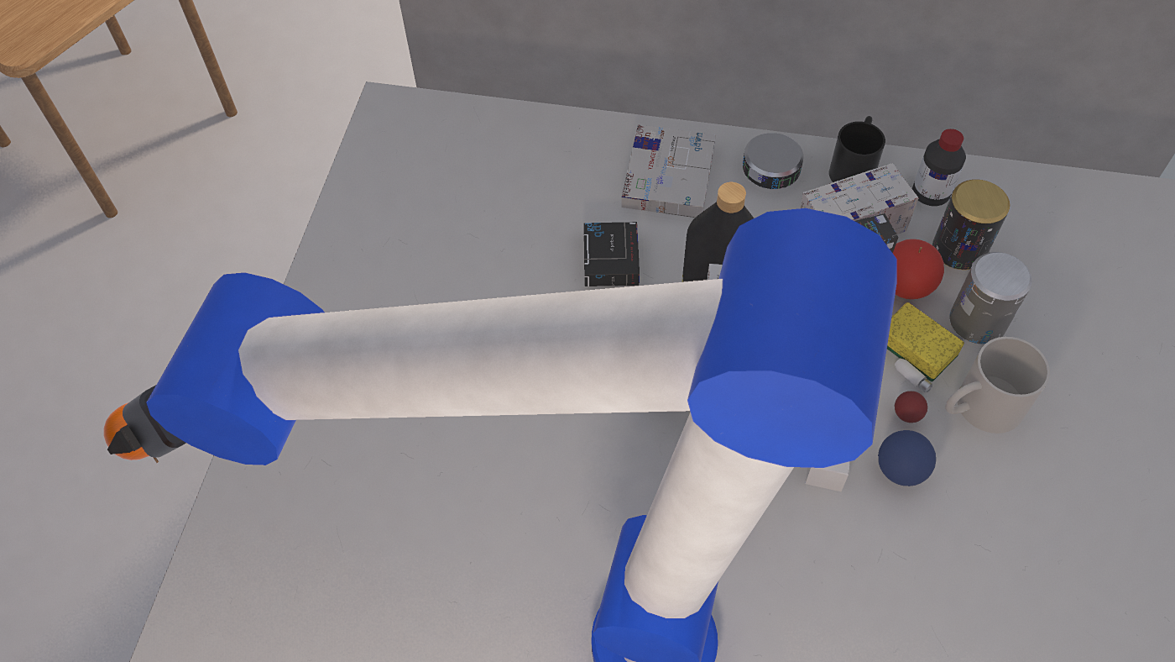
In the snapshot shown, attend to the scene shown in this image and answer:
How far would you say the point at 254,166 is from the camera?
2.539m

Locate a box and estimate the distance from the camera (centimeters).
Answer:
(611,254), 147.3 centimeters

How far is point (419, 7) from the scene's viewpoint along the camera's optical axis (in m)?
1.840

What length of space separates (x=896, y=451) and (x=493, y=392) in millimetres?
710

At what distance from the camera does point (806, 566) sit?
4.124 feet

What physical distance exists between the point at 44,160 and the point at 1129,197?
90.83 inches

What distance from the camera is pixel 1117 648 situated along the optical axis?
3.937 feet

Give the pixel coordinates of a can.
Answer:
(989, 297)

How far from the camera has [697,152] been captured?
157.2 cm

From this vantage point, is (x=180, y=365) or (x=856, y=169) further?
(x=856, y=169)

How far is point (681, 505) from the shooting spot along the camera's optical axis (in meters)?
0.802

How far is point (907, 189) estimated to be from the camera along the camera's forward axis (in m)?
1.467

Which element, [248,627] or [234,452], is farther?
[248,627]

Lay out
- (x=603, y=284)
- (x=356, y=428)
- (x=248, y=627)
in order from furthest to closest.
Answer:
(x=603, y=284) → (x=356, y=428) → (x=248, y=627)

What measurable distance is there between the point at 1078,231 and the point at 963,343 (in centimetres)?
29.2

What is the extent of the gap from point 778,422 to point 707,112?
4.548 feet

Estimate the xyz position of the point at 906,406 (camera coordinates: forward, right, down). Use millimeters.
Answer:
(1329, 393, 92)

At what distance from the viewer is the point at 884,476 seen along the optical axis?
131.7 cm

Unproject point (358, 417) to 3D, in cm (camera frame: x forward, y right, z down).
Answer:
(79.3, -16.8, 6.3)
